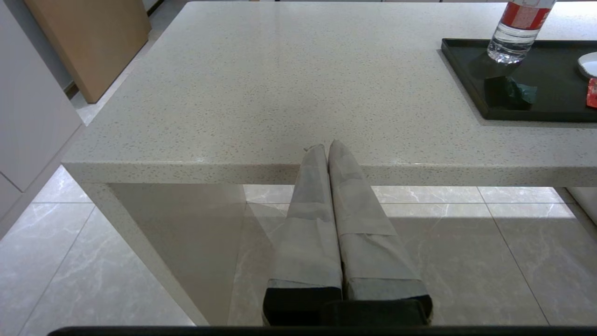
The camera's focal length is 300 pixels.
The dark teal sachet @ [515, 91] lies at roughly 45 cm from the camera.
The spot at [438, 209] is at a depth of 136 cm.
From the look of it, the spot at [122, 135] is 41 cm from the camera.
The difference in camera distance, the spot at [473, 259] minus the spot at [527, 83], is 71 cm.
From the look of it, the black kettle tray @ [466, 75] is 50 cm from the camera.
The distance separating the spot at [122, 135] and the dark teal sachet @ [515, 91] is roughly 57 cm.
Taking depth into account, the black kettle tray @ [466, 75] and the spot at [101, 93] are 230 cm apart.
The spot at [502, 260] lies at roughly 120 cm from the camera.
